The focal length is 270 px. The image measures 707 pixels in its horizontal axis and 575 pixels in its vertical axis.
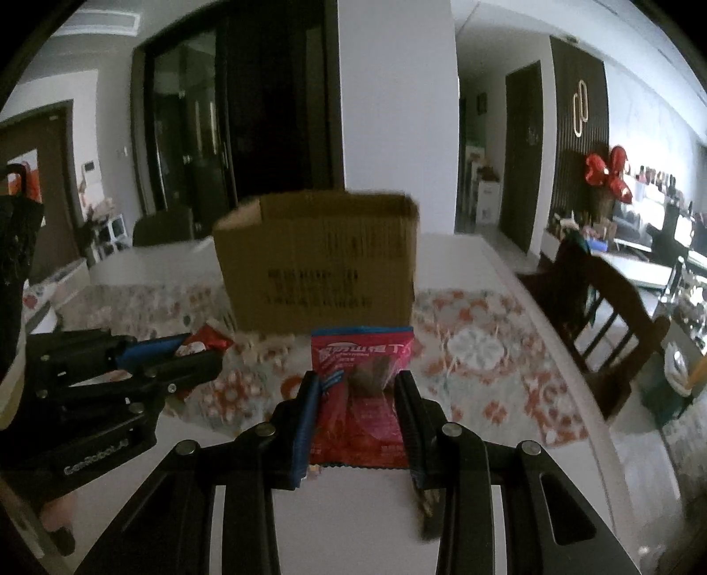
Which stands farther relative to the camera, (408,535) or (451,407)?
(451,407)

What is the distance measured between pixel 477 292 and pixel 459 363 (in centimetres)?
17.4

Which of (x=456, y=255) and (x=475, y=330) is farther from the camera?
(x=456, y=255)

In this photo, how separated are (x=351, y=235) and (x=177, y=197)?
6.431 ft

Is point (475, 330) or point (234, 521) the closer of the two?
point (234, 521)

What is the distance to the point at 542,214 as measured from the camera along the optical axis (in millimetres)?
2017

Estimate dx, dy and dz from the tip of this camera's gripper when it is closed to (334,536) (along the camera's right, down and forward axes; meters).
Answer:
(-0.018, 0.131, 0.014)

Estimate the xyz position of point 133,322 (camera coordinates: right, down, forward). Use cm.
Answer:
(-41.6, 3.3, 37.8)

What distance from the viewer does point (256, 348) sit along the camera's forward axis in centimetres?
32.5

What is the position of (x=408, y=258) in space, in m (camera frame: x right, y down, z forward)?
(0.050, -0.046, 0.267)

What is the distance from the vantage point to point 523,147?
221.6cm

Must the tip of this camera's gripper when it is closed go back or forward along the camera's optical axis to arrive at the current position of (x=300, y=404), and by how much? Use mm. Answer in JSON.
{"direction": "back", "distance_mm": 39}

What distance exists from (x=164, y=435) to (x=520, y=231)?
3203 millimetres

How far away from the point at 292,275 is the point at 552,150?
2.58 metres

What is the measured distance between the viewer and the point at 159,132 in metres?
1.26

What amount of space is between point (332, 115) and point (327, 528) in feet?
4.87

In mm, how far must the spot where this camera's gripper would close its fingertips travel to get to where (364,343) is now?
18

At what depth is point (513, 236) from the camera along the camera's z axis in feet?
8.95

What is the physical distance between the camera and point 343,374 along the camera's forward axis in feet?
0.38

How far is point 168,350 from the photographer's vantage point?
0.413ft

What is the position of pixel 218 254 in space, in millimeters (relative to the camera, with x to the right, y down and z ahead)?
(-163, -58, 286)

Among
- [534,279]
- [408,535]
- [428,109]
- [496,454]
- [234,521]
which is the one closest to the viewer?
[234,521]

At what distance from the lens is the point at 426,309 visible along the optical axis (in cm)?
38.3

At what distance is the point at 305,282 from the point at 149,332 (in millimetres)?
302

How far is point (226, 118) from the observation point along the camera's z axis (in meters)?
1.23

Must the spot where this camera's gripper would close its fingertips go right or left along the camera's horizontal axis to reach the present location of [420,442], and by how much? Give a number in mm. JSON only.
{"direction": "right", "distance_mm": 17}

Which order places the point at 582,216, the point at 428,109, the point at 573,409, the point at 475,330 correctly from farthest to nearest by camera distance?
the point at 582,216 → the point at 428,109 → the point at 475,330 → the point at 573,409
